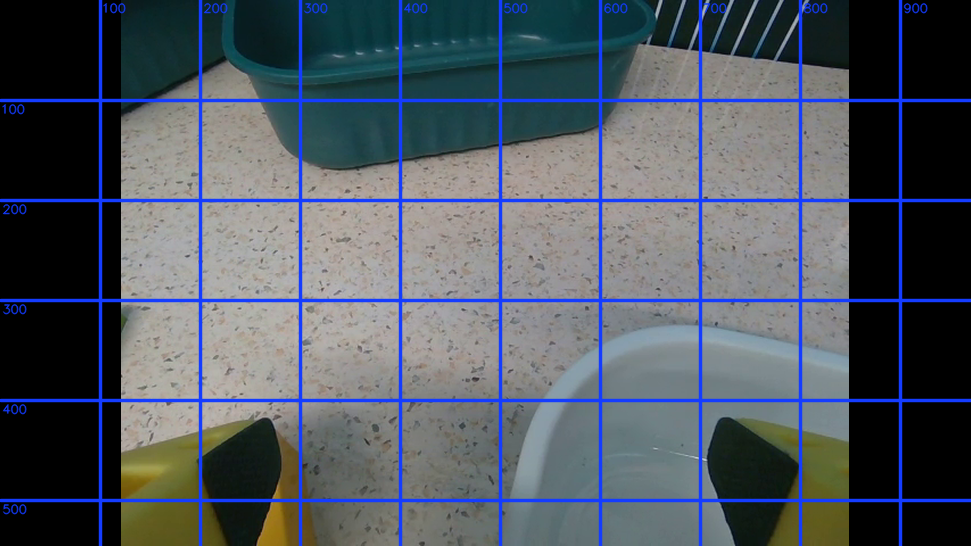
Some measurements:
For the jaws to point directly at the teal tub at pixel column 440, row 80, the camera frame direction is up.
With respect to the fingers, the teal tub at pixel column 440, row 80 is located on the left.
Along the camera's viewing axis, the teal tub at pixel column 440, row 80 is 22.5 centimeters out.
